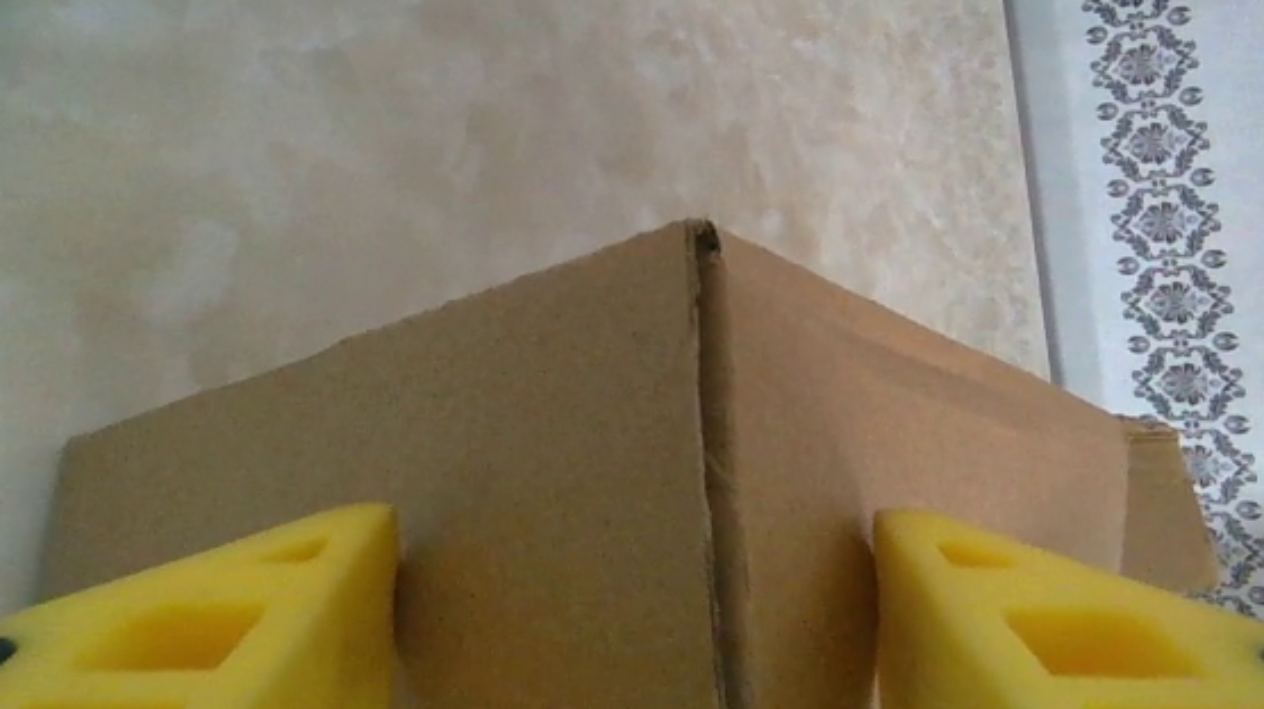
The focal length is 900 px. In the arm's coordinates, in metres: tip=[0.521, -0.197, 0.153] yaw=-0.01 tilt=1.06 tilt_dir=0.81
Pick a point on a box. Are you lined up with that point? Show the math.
Box: at (708, 539)
Going straight down, the gripper lands at: (631, 554)
Gap right in the picture ~ -0.012 m, ignoring height (the point only appears right of the landing spot because of the viewpoint)
Gap up in the picture ~ 0.003 m
Picture right, in the arm's axes = (cos(yaw), sin(yaw)) = (cos(-0.01), sin(-0.01)) = (1.000, -0.010)
Picture up, in the arm's axes = (-sin(yaw), cos(yaw)) = (0.010, 1.000)
Move = gap right * picture right + gap up * picture up = -0.012 * (1.000, -0.010) + 0.003 * (0.010, 1.000) = (-0.012, 0.003) m
New position = tip + move = (0.521, -0.197) + (-0.012, 0.003) = (0.509, -0.194) m
Distance to move = sqrt((-0.012)**2 + 0.003**2) = 0.012 m
Lined up (within 0.02 m)? 0.012 < 0.02, so yes
